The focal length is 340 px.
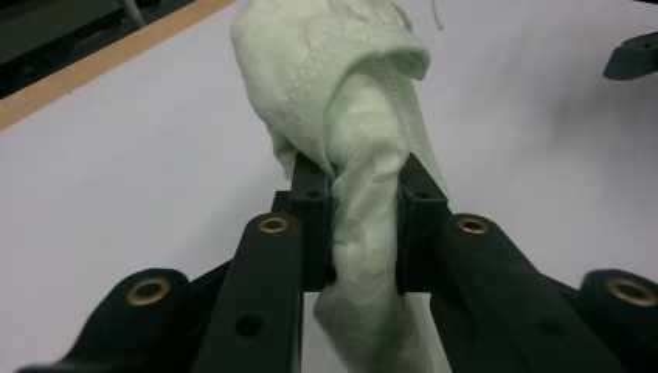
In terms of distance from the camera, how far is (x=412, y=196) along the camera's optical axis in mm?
82

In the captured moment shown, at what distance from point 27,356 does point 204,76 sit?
243mm

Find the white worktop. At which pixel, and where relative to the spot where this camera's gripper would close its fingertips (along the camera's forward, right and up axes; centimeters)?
[140,154], offset (14.0, -15.1, 2.6)

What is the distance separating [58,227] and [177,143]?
93 mm

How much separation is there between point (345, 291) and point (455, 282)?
0.027 meters

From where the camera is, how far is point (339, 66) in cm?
8.9

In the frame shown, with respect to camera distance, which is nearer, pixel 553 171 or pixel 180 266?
pixel 180 266

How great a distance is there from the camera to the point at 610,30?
32.6cm

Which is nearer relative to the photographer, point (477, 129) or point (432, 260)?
point (432, 260)

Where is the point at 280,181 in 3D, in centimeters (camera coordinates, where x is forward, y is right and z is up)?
(22.5, -3.2, 0.4)

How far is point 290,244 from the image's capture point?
0.226 feet

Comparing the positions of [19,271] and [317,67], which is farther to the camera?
[19,271]

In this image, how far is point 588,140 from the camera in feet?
0.766

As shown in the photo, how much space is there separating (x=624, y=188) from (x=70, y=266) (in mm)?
335

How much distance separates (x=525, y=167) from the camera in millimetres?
221

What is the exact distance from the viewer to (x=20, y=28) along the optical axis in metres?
1.259

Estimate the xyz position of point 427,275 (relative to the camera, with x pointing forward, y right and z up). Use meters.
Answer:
(0.087, 0.025, -0.023)

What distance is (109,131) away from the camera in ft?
0.894
